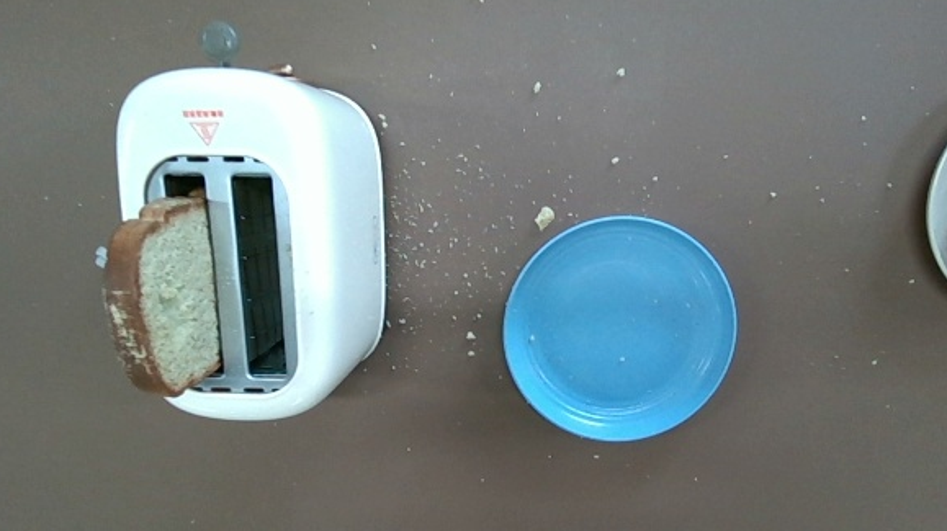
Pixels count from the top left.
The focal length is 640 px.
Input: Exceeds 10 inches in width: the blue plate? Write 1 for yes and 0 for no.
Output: 0
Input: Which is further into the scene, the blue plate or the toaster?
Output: The blue plate is the more distant one.
